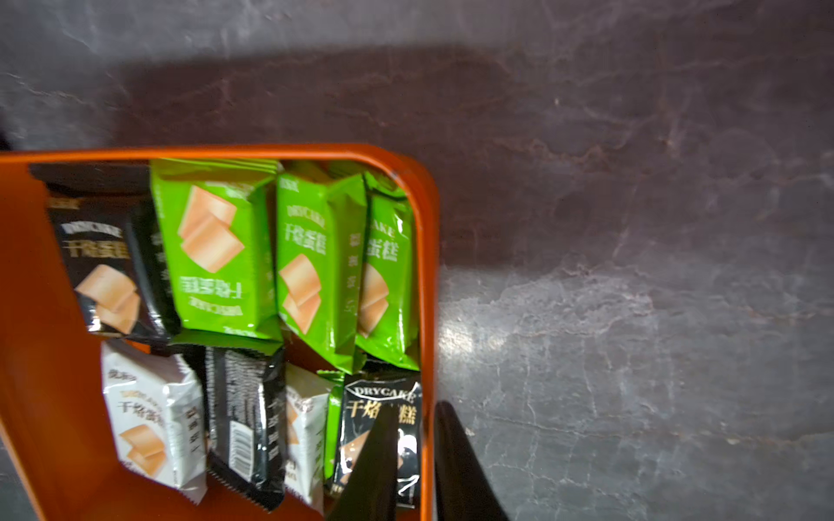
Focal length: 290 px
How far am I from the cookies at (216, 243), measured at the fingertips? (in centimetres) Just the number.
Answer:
10.2
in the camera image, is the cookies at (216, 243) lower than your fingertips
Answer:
no
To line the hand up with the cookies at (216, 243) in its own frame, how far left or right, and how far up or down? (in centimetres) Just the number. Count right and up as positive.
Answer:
-8.2, 3.7
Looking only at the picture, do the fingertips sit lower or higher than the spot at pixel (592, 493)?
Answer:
higher
